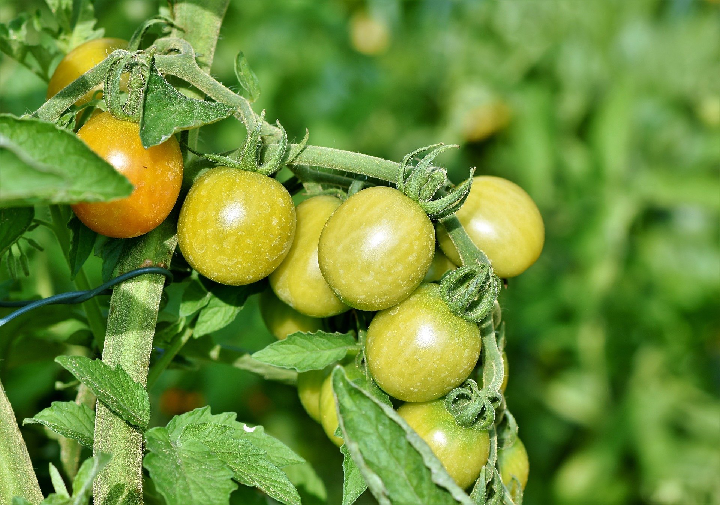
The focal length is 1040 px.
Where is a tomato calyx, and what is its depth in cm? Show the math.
Pixel: (431, 183)
Edge pixels: (405, 157), (457, 209)
Size in the image = √((457 − 405)² + (209 − 157)²) = 74 px
Physical size ≈ 2.0 cm
Distance = focal length × physical size ÷ size in the image = 1040 × 2.0 ÷ 74 = 28.1 cm
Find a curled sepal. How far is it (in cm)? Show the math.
Pixel: (255, 151)
Edge pixels: (255, 171), (278, 121)
Size in the image = √((278 − 255)² + (171 − 121)²) = 55 px
Physical size ≈ 1.5 cm
Distance = focal length × physical size ÷ size in the image = 1040 × 1.5 ÷ 55 = 28.4 cm
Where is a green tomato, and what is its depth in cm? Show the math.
Pixel: (377, 248)
Edge pixels: (348, 304), (404, 195)
Size in the image = √((404 − 348)² + (304 − 195)²) = 123 px
Physical size ≈ 3.3 cm
Distance = focal length × physical size ÷ size in the image = 1040 × 3.3 ÷ 123 = 27.9 cm
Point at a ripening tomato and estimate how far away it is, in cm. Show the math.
Pixel: (140, 173)
Edge pixels: (124, 121), (138, 234)
Size in the image = √((138 − 124)² + (234 − 121)²) = 114 px
Physical size ≈ 3.0 cm
Distance = focal length × physical size ÷ size in the image = 1040 × 3.0 ÷ 114 = 27.4 cm
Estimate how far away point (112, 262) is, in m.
0.289
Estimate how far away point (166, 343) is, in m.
0.320
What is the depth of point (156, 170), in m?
0.270
